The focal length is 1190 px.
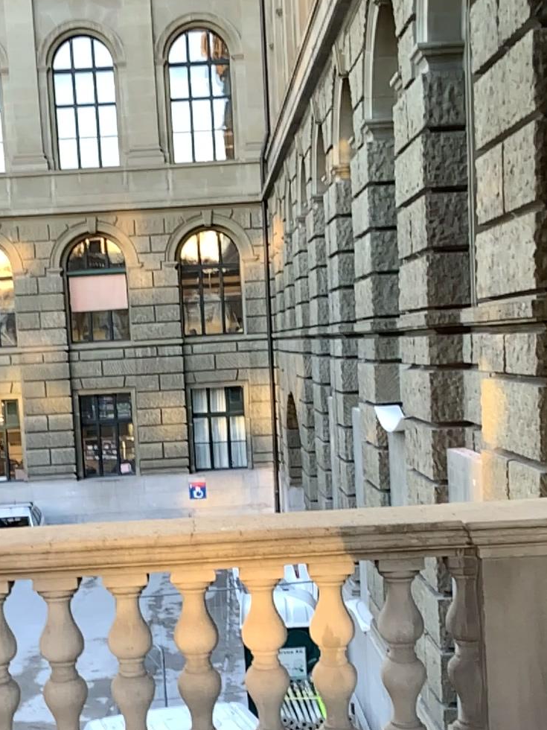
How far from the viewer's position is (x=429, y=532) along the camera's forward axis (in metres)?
3.82

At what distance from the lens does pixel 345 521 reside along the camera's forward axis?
3825mm

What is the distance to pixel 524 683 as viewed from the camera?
381 cm

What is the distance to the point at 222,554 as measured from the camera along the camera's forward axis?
370 centimetres

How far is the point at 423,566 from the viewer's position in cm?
387

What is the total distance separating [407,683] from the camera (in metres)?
3.90

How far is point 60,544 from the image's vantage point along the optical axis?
3.67m
